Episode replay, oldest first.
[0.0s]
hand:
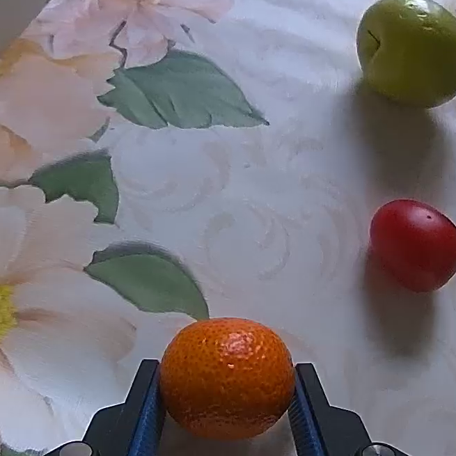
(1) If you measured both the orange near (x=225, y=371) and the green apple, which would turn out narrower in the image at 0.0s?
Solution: The orange
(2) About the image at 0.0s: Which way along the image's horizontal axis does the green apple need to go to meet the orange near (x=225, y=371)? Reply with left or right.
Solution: Left
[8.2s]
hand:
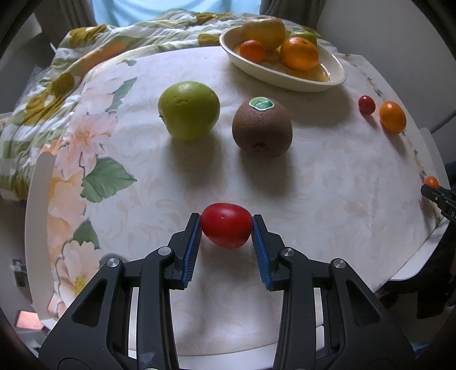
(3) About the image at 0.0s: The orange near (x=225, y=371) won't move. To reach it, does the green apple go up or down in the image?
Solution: Down
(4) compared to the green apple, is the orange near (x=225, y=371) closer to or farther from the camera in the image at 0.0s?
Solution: Closer
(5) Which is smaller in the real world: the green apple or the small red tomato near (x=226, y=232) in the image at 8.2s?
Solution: The small red tomato
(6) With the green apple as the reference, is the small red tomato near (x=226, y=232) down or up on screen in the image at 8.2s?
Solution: Down
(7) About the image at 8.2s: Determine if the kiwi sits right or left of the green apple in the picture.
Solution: Right
